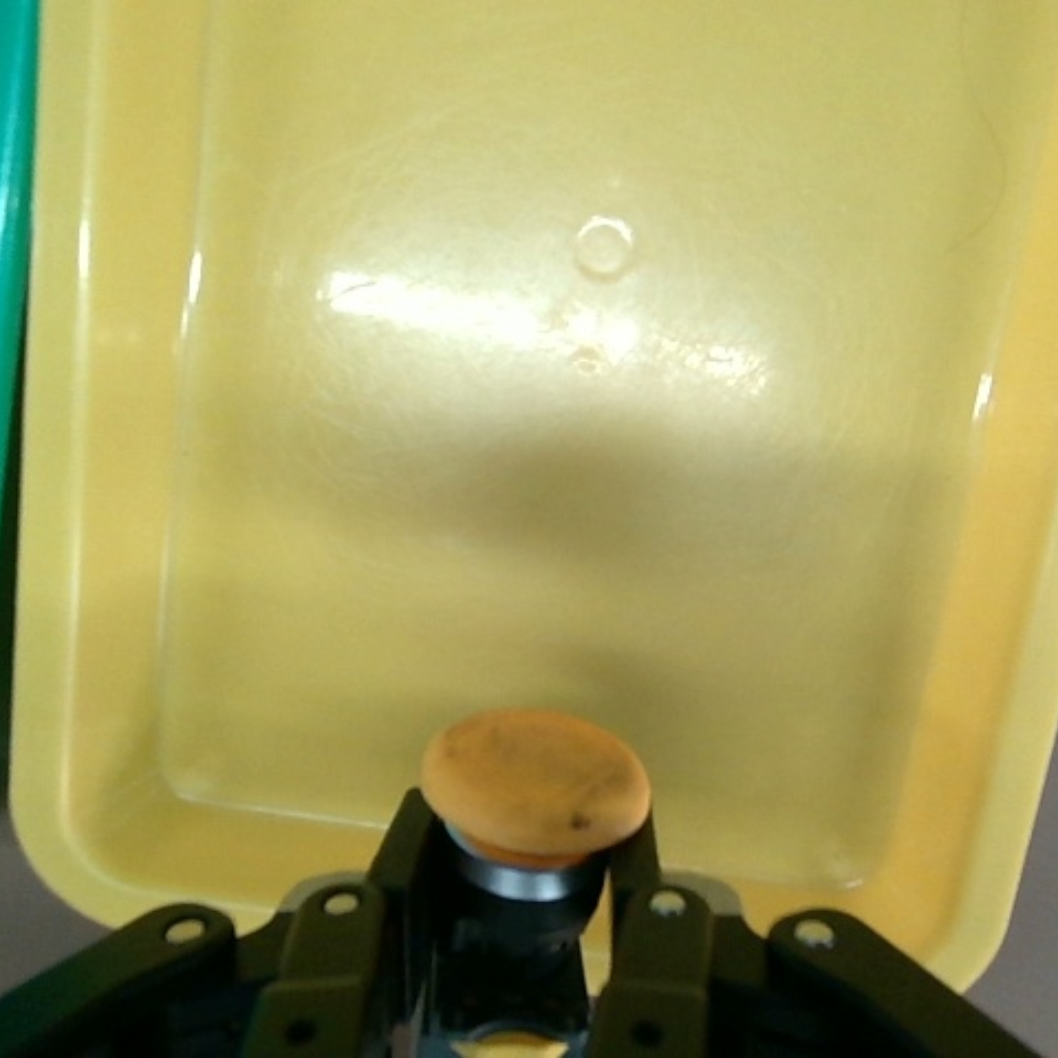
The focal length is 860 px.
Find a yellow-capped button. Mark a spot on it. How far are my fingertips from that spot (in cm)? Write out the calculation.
Where the fingertips would meet: at (531, 843), depth ≈ 16.4 cm
Yellow-capped button: at (534, 790), depth ≈ 13.7 cm
Forward = object depth - fingertip depth = 13.7 - 16.4 = -2.7 cm
Right of the fingertips ≈ 0.2 cm
Down from the fingertips ≈ -1.8 cm
Straight-line distance = √(forward² + right² + down²) = √((-2.7)² + 0.2² + (-1.8)²) = 3.3 cm
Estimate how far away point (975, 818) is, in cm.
22.6
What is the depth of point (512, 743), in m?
0.148
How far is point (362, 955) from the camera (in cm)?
10.6
